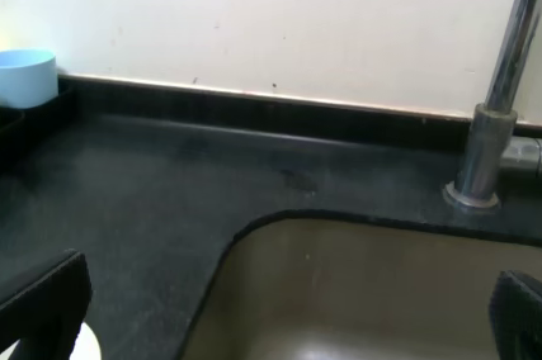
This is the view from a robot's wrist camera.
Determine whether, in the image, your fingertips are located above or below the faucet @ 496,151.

below

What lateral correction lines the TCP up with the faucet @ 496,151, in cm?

right: 16.8 cm

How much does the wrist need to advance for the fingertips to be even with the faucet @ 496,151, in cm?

24.6 cm

